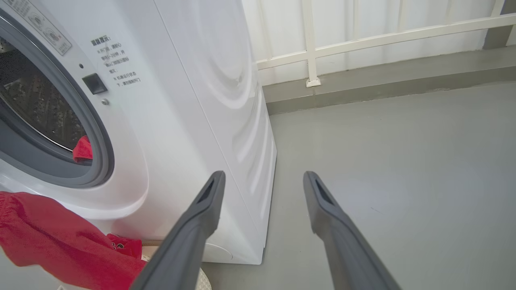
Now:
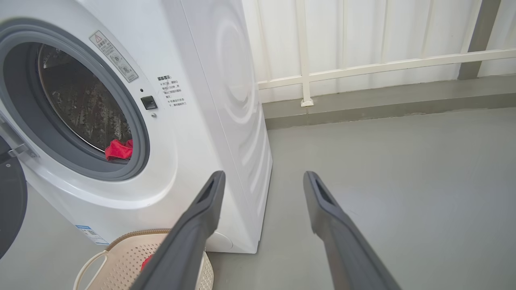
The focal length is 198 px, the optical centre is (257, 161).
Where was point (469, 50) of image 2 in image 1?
[502, 12]
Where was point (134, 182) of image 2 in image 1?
[105, 188]
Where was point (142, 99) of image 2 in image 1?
[85, 79]
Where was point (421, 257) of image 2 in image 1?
[462, 266]
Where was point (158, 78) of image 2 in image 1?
[92, 42]
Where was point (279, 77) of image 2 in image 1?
[281, 55]
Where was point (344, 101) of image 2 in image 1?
[355, 79]
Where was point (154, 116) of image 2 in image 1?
[106, 103]
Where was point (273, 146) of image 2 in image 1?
[276, 134]
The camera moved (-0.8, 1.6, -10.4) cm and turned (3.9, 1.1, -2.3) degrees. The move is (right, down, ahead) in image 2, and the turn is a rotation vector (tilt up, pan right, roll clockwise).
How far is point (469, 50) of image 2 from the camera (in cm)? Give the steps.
In image 1: (502, 12)
Lens distortion: too large to triangulate
Depth ~ 89.9 cm
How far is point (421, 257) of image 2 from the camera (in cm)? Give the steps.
In image 1: (462, 266)
Lens distortion: too large to triangulate
Depth ~ 47.6 cm
